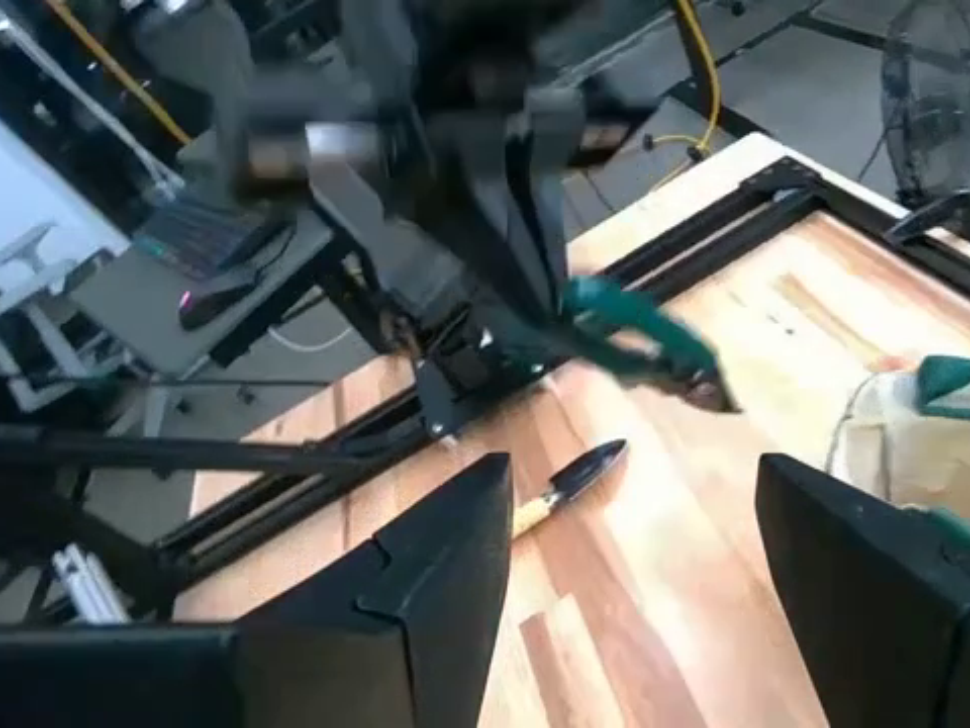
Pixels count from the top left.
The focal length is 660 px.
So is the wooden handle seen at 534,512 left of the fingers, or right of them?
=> Left
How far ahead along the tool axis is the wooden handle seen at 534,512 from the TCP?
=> Around 0.340 metres
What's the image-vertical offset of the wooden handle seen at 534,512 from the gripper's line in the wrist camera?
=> Down 0.231 metres
